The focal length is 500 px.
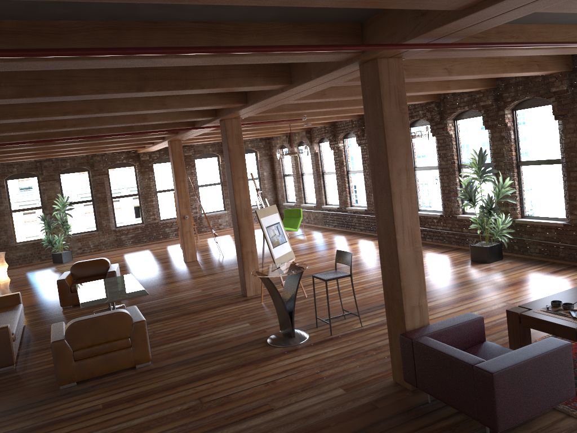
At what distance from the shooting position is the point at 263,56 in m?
4.02

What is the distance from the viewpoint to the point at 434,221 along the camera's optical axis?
11166 mm

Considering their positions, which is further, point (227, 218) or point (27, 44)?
point (227, 218)

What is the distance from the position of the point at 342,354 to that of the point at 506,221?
4.98 metres

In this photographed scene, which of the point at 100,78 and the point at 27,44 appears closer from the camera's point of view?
the point at 27,44

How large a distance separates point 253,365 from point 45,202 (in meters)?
12.4

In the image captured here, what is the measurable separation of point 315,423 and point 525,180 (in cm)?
664

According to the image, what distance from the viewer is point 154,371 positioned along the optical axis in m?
5.87

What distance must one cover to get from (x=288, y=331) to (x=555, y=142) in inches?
222

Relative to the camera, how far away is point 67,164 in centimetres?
1582

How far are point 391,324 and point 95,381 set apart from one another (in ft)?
11.4

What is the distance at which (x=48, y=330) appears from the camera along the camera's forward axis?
807 centimetres

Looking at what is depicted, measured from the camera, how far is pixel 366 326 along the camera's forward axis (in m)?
6.53

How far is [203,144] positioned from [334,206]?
5.52 metres

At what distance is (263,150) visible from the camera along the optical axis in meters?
18.7

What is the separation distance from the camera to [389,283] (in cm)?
475

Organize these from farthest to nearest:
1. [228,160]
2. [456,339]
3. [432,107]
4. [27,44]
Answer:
[432,107] > [228,160] > [456,339] > [27,44]

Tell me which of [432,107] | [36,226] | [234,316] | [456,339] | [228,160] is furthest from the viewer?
[36,226]

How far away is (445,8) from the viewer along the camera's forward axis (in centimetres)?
322

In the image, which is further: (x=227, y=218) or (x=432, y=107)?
(x=227, y=218)

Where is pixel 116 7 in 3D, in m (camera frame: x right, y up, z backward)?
(-1.11, 1.21, -3.23)

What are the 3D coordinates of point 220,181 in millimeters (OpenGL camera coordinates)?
(-2494, 443, -18183)

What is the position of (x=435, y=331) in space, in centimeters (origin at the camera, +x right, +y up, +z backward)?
(132, -124, -449)
